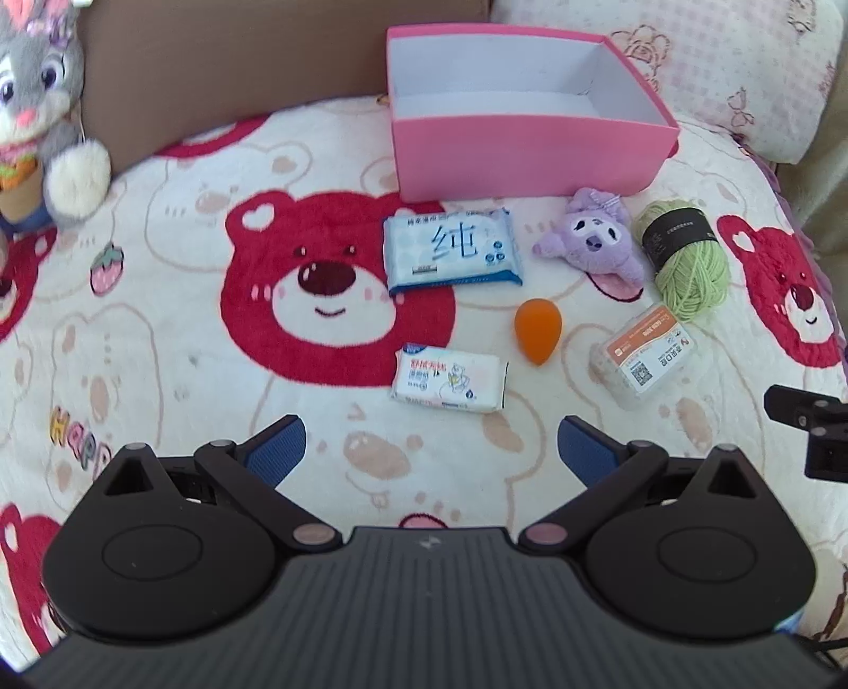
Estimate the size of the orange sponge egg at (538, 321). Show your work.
Real span ≈ 5.4 cm
Opposite edges: (538, 298), (538, 364)
Span in the image = 364 - 298 = 66 px
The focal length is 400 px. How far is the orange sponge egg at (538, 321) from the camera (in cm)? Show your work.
Distance = focal length * real span / span in the image = 400 * 5.4 / 66 = 32.7 cm
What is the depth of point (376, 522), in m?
0.262
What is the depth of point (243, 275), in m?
0.365
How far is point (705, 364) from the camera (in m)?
0.312
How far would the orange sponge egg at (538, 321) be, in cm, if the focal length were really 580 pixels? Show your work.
Distance = focal length * real span / span in the image = 580 * 5.4 / 66 = 47.5 cm
